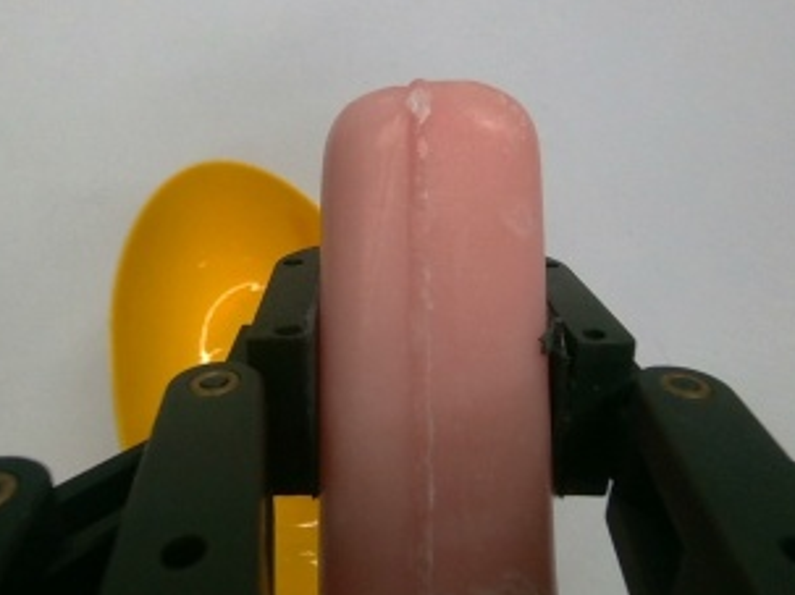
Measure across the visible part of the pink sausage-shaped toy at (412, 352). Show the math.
Actual size ≈ 3.1 cm
Edges: (321, 352), (539, 352)
Apparent size = 539 - 321 = 218 px
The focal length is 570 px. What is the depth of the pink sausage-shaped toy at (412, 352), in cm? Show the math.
Depth = focal length · actual size / apparent size = 570 · 3.1 / 218 = 8.1 cm
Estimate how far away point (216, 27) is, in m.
0.230
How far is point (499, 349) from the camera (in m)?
0.079
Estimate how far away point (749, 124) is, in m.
0.242
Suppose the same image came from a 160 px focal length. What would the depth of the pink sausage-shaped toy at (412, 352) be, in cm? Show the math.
Depth = focal length · actual size / apparent size = 160 · 3.1 / 218 = 2.3 cm
